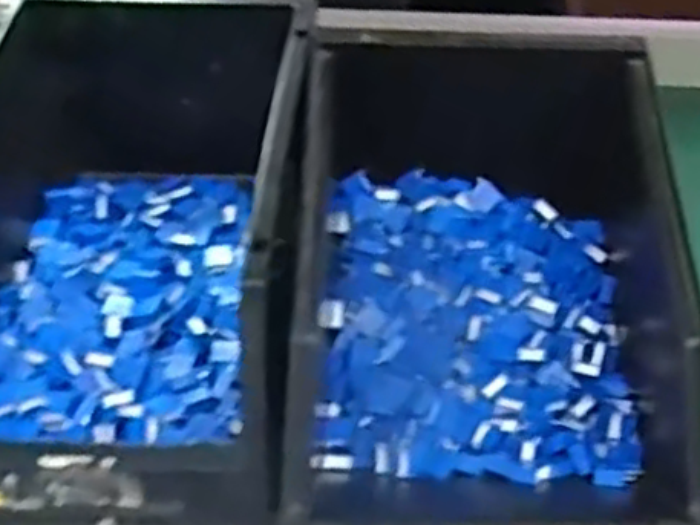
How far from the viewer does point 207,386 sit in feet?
1.43

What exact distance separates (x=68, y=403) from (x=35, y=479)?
47mm

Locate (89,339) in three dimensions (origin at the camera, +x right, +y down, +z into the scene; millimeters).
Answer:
(-117, 35, 455)

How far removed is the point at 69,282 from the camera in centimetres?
47.5

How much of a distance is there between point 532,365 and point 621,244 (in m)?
0.10

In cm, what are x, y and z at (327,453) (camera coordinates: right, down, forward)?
(-0.9, 8.0, 40.7)

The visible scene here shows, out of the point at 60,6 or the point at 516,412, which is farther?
the point at 60,6

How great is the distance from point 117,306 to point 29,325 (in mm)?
38

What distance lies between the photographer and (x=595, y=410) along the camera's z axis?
0.41m

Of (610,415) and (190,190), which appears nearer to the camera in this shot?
(610,415)

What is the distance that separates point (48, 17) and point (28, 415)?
20.4cm

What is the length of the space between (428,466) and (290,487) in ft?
0.22

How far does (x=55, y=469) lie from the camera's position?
1.234 feet

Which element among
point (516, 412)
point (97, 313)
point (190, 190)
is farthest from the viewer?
point (190, 190)

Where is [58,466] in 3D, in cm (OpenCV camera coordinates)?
(-10.8, 7.7, 37.7)

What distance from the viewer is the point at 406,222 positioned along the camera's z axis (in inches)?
19.43

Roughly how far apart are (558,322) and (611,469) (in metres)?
0.09

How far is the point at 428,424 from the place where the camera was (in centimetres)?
40.6

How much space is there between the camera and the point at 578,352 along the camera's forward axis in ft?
1.44

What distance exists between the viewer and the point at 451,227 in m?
0.47

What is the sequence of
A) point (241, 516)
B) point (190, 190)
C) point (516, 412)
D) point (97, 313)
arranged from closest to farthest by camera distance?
point (241, 516)
point (516, 412)
point (97, 313)
point (190, 190)

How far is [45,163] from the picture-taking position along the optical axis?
1.800 feet

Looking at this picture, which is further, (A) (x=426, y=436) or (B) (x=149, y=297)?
(B) (x=149, y=297)
